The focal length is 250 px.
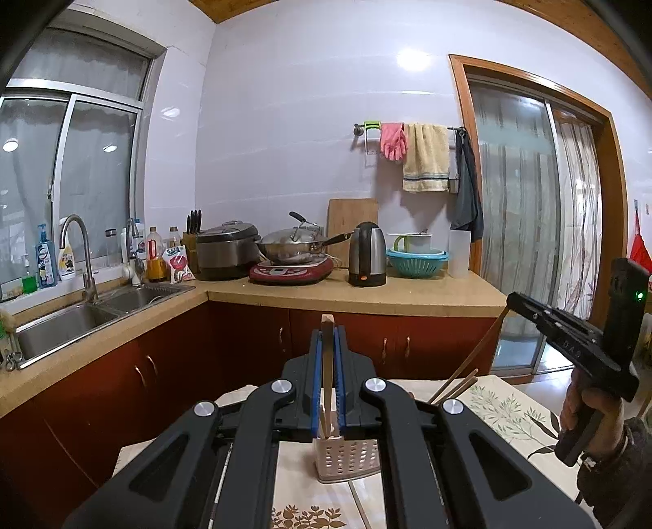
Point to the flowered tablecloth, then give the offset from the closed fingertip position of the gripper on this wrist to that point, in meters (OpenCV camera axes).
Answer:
(505, 411), offset (0.447, 0.311, 0.305)

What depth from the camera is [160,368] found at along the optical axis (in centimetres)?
64.2

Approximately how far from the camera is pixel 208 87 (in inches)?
50.91

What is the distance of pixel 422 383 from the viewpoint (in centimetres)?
63.7

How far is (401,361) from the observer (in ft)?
2.548

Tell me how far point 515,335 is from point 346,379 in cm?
193.4

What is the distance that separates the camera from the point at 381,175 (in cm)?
119.3

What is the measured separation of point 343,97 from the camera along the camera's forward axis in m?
1.136

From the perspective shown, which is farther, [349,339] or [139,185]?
[139,185]

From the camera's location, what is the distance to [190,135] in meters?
1.333

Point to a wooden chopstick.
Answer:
(327,366)

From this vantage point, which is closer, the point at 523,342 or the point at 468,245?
the point at 468,245

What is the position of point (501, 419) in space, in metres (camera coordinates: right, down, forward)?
(0.419, 0.350, 0.415)

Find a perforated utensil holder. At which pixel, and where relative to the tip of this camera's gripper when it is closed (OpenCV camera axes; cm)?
[346,458], offset (3.1, 26.1, 19.0)

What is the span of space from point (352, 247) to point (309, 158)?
2.183 ft

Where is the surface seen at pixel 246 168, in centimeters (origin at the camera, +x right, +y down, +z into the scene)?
(-48.9, -63.3, 135.2)

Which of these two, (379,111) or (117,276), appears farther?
(379,111)

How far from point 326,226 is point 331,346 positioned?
1.231m

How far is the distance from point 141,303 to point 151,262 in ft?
1.168

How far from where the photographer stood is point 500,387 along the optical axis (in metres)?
0.533
